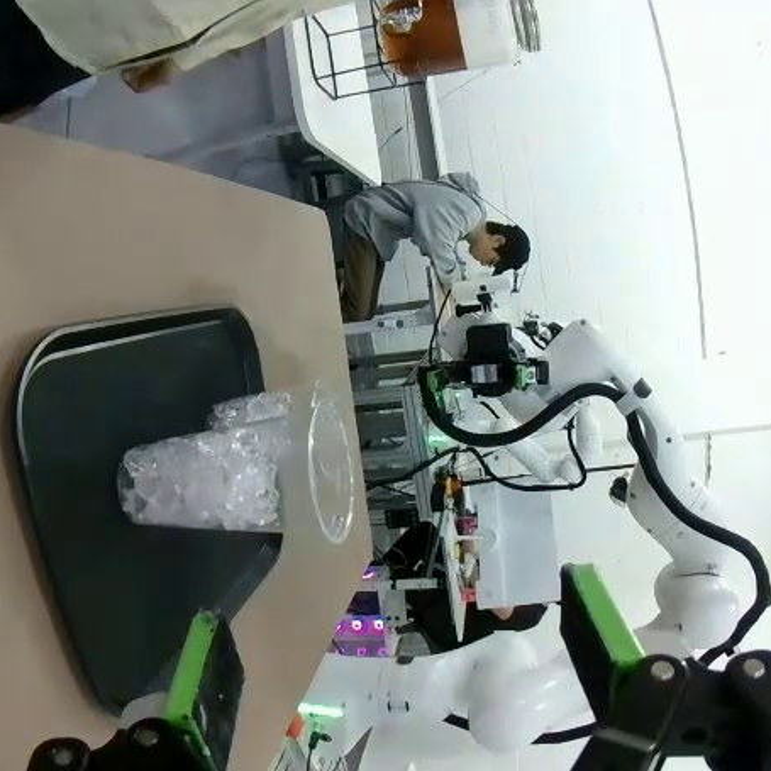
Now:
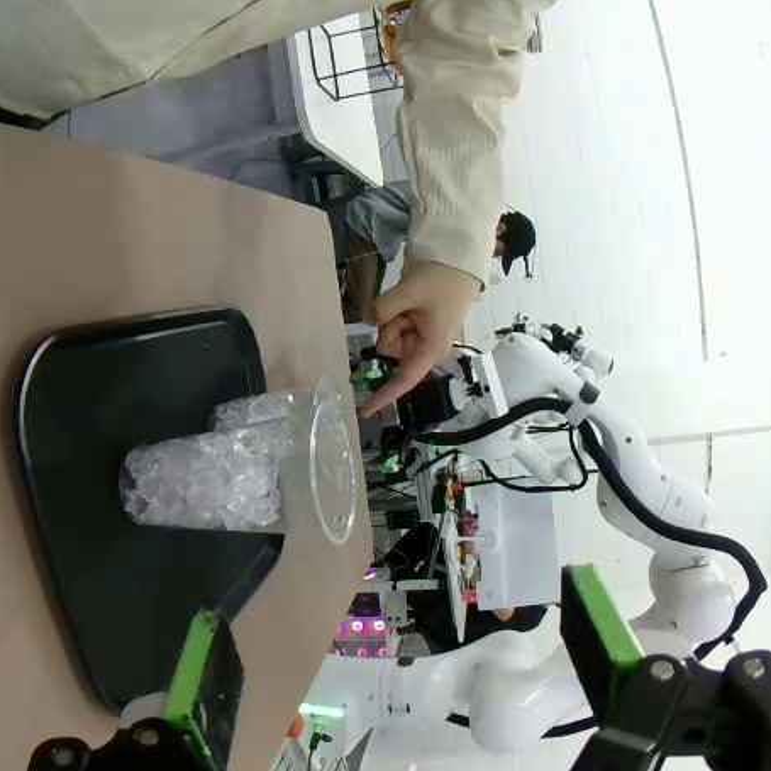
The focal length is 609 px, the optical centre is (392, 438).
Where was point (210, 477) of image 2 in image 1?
[209, 476]
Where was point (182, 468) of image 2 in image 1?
[180, 467]
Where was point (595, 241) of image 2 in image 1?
[594, 240]
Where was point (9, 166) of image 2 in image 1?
[6, 166]
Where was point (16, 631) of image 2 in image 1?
[14, 631]
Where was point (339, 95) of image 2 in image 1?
[338, 94]
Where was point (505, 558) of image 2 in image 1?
[505, 557]
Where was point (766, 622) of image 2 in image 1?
[766, 621]
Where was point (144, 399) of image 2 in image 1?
[142, 398]
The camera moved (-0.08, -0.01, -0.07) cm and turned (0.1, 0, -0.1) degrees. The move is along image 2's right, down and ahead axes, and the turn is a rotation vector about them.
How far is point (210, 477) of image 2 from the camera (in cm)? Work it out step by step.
In image 1: (209, 476)
Lens distortion: small
Without the rotation = (209, 476) rotated by (-0.1, 0, 0.1) degrees = (209, 477)
Disparity in x = 209 - 210 = -1 px, too small to triangulate
Estimated depth ≈ 36.5 cm
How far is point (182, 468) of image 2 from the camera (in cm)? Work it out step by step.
In image 1: (180, 467)
Lens distortion: too large to triangulate
Estimated depth ≈ 37.1 cm
